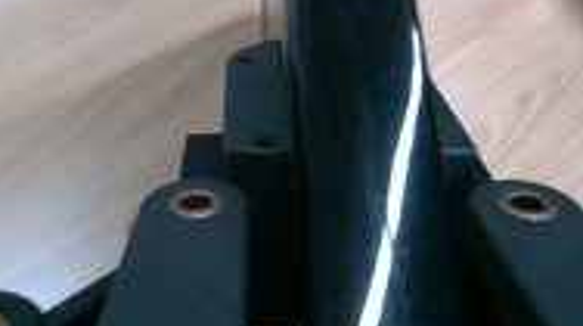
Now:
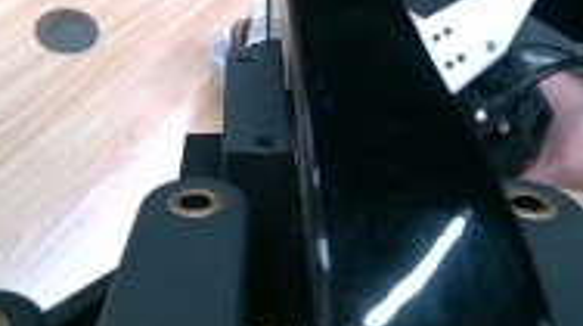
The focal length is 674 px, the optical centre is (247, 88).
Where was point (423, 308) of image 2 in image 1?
on the gripper
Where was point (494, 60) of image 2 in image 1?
out of view
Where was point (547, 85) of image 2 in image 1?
out of view
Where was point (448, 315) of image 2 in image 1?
on the gripper
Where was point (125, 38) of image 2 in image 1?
out of view
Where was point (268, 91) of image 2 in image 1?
on the gripper
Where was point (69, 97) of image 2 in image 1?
out of view
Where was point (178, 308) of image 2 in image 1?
on the gripper
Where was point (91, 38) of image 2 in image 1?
out of view
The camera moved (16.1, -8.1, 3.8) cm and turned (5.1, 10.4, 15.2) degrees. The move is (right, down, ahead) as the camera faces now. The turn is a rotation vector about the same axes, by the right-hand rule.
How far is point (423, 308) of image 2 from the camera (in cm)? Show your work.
Same point in image 1: it moves with the camera, so can't triangulate
Estimated depth ≈ 5.2 cm
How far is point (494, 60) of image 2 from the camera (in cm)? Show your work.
Same point in image 1: out of view, so can't triangulate
Estimated depth ≈ 34.7 cm
